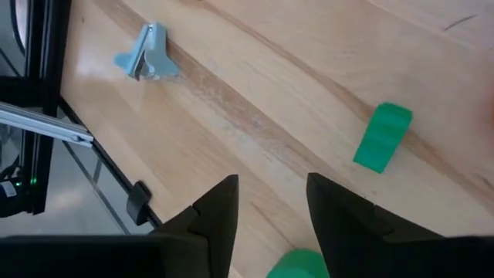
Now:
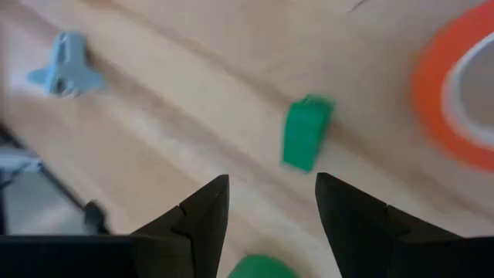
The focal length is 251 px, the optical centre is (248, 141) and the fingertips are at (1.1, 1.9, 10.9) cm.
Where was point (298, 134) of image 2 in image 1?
[379, 136]
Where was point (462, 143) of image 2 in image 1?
out of view
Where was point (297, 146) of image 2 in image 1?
[374, 147]
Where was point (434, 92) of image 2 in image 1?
out of view
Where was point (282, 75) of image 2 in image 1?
[363, 81]
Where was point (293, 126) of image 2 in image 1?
[375, 128]
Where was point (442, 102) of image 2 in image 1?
out of view
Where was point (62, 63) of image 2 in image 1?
[145, 50]
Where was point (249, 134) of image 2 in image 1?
[319, 133]
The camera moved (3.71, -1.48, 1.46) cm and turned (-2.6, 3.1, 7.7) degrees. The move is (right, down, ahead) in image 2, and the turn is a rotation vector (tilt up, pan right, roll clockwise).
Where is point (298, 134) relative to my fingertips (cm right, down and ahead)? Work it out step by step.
In image 1: (379, 136)
Lens distortion: small
Corrected for the turn = (379, 136) rotated by (2.6, -3.1, -7.7) degrees = (360, 109)
Shift in x = 360 − 298 = 62 px
Pixels from centre = 360 − 248 = 112 px
Depth = (focal length × move right − pixels from centre × move ahead) ÷ shift = (251 × 3.71 − 112 × 1.46) ÷ 62 = (931.21 − 163.52) ÷ 62 = 767.69 ÷ 62 = 12.4 cm
Right of the camera = (x − centre x) × depth ÷ focal length = (298 − 248) × 12.4 ÷ 251 = 2.5 cm
Down from the camera = (y − centre y) × depth ÷ focal length = (134 − 141) × 12.4 ÷ 251 = -0.3 cm
From the fingertips = (right, down, depth) − fingertips = (2.5, -0.3, 12.4) − (1.1, 1.9, 10.9) = (1.4, -2.2, 1.5) cm
If I closed now, would that point be between the fingertips? no
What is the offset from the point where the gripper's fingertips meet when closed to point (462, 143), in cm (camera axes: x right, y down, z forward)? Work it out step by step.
In image 1: out of view, so can't triangulate
Depth by eye ≈ 9.1 cm
Right of the camera ≈ 7.9 cm
Down from the camera ≈ 0.1 cm
From the fingertips = (right, down, depth) − fingertips = (7.9, 0.1, 9.1) − (1.1, 1.9, 10.9) = (6.8, -1.8, -1.8) cm
If I closed now, would that point be between the fingertips? no
